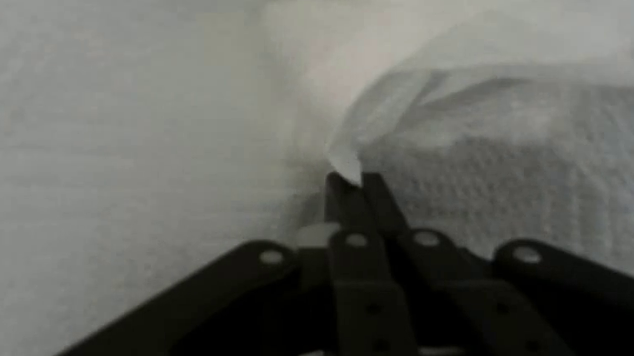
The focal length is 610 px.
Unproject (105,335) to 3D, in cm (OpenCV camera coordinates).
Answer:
(-3.4, 2.5, 9.6)

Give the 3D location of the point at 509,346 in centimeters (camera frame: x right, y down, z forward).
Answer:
(2.7, 2.4, 9.3)

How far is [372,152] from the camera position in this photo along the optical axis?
184 mm

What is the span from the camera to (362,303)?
10.1 centimetres

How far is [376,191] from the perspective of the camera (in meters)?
0.156

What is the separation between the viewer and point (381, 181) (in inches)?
6.43

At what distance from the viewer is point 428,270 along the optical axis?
120 millimetres

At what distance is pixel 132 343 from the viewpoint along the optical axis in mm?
94

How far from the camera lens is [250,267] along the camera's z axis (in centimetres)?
11.6

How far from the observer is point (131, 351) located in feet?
0.304

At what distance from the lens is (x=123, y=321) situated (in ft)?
0.325

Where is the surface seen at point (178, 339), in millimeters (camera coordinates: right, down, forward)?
(-22, 25, 95)

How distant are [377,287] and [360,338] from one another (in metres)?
0.014

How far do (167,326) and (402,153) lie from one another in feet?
0.343
